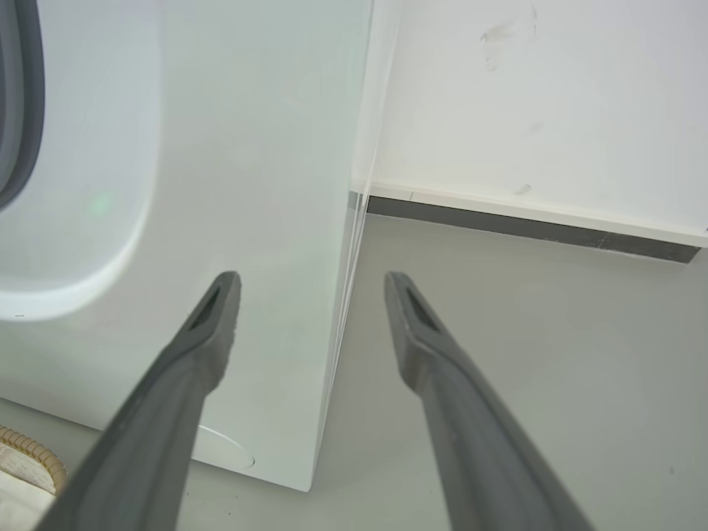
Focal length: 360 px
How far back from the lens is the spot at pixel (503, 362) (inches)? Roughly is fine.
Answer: 23
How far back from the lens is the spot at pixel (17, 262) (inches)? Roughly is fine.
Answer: 9
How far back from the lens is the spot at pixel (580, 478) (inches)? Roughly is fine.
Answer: 18
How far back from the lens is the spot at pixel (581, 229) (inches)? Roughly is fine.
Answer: 31
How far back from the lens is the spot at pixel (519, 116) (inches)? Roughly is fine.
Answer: 27
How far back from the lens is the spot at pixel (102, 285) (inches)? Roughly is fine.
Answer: 8
